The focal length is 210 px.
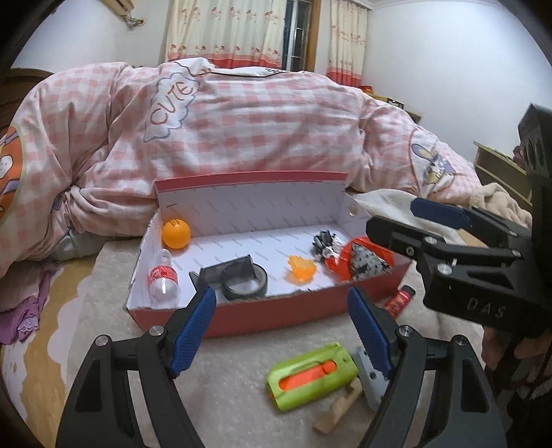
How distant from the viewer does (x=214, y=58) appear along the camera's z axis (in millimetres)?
1669

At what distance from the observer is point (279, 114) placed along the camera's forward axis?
275mm

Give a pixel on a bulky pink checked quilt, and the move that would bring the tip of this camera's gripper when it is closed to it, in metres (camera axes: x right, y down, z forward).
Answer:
(259, 121), offset (-0.030, -0.189, 0.136)

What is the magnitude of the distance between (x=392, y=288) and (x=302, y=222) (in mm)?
172

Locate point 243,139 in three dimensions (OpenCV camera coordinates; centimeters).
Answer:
(-5.0, -12.5, 26.4)

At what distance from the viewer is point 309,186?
0.297 metres

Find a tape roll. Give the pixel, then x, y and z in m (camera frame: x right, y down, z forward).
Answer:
[242, 281], at (-0.038, 0.049, 0.200)

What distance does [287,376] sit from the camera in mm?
130

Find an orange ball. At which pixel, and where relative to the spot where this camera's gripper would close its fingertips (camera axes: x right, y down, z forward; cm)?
[176,233], offset (-13.1, -3.2, 11.4)

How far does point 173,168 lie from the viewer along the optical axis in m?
0.239

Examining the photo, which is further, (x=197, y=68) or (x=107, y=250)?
(x=197, y=68)

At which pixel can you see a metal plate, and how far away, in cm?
(366, 374), 12.9 cm

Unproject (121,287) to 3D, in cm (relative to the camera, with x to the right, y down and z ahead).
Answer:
(-19.0, 6.8, 19.4)

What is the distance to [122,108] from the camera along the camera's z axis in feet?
0.754

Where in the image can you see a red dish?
(376, 249)

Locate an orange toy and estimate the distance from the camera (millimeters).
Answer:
(302, 268), 229 millimeters

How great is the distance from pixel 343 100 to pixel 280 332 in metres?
0.383

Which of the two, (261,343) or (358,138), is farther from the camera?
(358,138)

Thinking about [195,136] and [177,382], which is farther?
[195,136]

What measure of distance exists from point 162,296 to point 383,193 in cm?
43.0

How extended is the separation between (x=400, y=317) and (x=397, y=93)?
265.3cm

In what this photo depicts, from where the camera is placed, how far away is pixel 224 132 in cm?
25.7

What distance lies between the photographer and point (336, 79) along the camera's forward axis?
214.3cm
